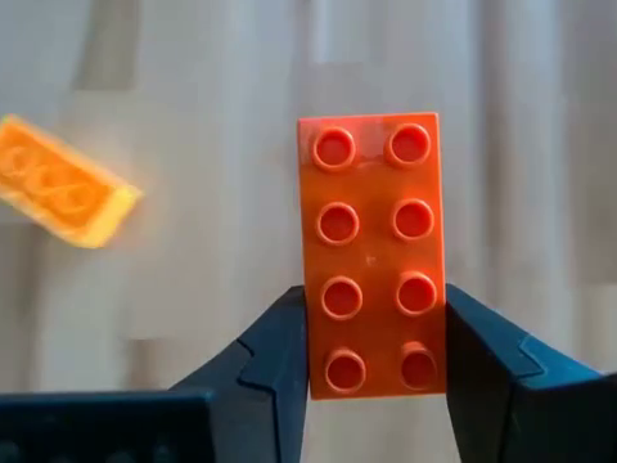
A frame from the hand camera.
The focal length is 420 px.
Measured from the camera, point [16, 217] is 8.5 inches away.
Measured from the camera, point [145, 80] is 8.8 inches away.
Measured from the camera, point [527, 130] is 8.6 inches away.
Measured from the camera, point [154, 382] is 8.1 inches away.
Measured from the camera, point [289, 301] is 3.8 inches away.
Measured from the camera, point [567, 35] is 8.8 inches away.
